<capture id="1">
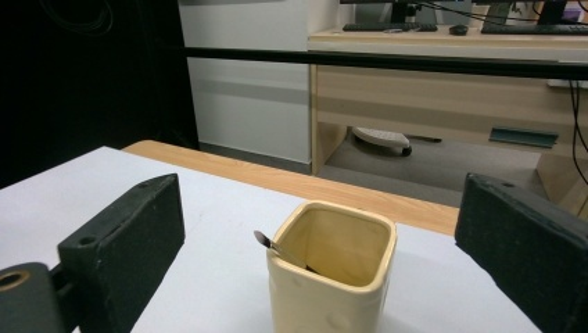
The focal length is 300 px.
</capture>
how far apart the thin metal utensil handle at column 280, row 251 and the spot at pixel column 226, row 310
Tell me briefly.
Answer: Looks like 13.1 centimetres.
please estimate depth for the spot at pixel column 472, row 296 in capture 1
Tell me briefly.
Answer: About 29.4 centimetres.
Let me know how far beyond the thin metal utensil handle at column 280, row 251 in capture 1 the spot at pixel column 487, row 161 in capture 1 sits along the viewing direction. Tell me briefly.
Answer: 159.2 centimetres farther.
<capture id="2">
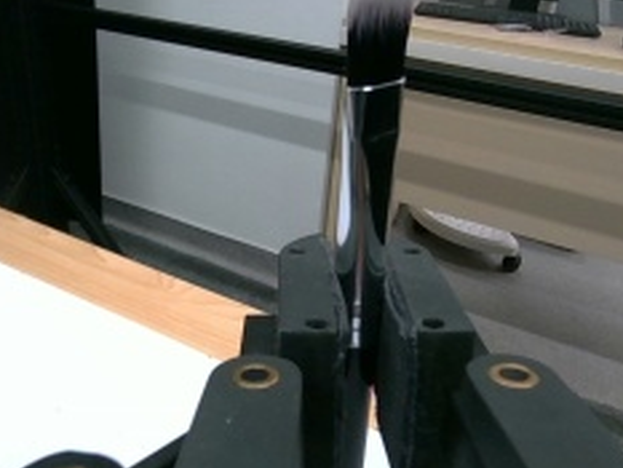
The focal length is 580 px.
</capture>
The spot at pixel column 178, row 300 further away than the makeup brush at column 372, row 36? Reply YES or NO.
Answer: YES
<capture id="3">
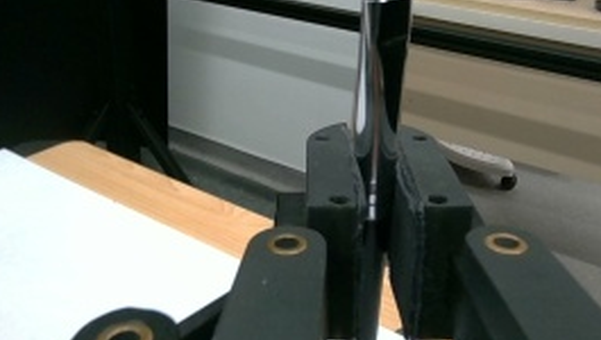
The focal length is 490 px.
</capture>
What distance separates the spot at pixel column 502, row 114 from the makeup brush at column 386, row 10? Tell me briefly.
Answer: Best guess: 134.4 centimetres.
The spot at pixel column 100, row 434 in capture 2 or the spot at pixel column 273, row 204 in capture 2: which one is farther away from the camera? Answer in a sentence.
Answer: That's the spot at pixel column 273, row 204 in capture 2.
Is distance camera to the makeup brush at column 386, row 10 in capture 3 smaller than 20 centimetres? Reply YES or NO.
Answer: YES
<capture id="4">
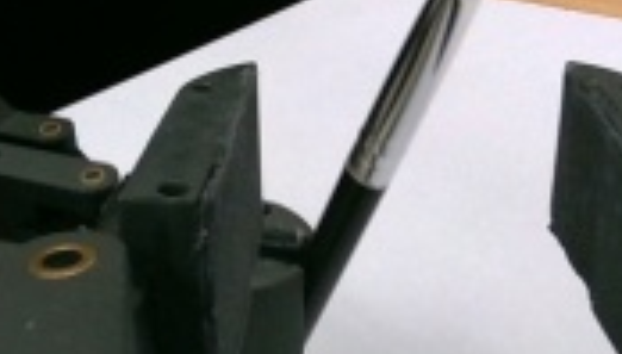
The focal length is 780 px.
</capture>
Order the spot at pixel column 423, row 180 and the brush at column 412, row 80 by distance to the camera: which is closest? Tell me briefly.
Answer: Going with the brush at column 412, row 80.
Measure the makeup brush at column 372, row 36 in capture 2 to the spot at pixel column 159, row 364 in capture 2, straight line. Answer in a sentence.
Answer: The distance is about 36.5 centimetres.
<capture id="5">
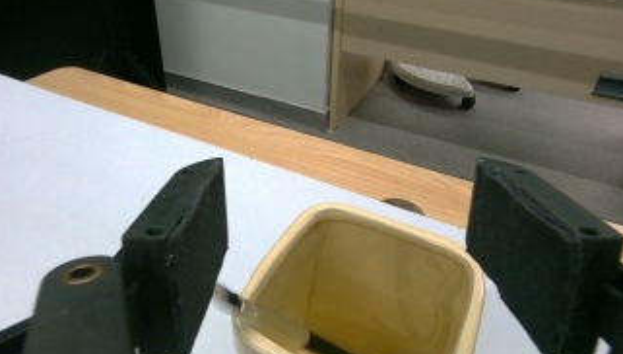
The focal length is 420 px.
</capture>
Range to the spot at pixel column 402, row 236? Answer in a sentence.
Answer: The spot at pixel column 402, row 236 sits about 18.5 centimetres away.
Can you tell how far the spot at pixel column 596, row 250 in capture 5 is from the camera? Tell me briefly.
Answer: Depth: 6.7 centimetres.
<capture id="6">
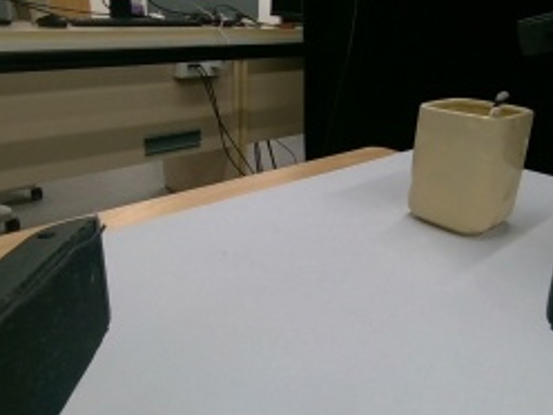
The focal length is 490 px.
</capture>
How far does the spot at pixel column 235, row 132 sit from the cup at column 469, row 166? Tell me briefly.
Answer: Roughly 139.4 centimetres in a straight line.
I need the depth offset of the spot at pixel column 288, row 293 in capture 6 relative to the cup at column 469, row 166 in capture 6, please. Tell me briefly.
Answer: Around -6.8 centimetres, I think.
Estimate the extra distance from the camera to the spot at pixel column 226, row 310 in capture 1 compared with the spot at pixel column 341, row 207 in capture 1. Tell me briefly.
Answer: Close to 4.3 centimetres.
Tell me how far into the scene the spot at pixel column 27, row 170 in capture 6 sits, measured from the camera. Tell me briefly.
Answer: 136.2 centimetres from the camera.
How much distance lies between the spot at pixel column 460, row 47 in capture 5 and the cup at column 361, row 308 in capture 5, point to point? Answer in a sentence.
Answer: I'd say 122.0 centimetres.
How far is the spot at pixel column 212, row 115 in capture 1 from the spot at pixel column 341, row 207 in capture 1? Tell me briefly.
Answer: Best guess: 174.8 centimetres.
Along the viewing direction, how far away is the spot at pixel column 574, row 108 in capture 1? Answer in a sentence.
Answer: It's roughly 101.7 centimetres from the lens.
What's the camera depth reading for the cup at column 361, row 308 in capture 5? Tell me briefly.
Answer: Roughly 22.4 centimetres.
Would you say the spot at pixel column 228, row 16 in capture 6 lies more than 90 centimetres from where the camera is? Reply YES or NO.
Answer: YES
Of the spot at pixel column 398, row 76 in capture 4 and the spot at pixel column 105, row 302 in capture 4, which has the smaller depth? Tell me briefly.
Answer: Closer: the spot at pixel column 105, row 302 in capture 4
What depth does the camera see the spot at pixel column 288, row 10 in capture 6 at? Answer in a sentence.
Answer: I'd say 230.5 centimetres.
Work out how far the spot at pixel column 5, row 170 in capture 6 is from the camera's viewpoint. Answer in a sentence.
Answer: It's 132.5 centimetres away.
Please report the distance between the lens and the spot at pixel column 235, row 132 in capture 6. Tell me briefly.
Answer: Roughly 175.1 centimetres.
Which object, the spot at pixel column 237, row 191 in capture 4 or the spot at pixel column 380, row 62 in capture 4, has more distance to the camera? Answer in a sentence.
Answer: The spot at pixel column 380, row 62 in capture 4 is further away.
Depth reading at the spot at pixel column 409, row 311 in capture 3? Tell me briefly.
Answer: 8.3 centimetres or so.
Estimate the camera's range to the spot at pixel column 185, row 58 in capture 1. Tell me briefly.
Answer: Roughly 145.7 centimetres.
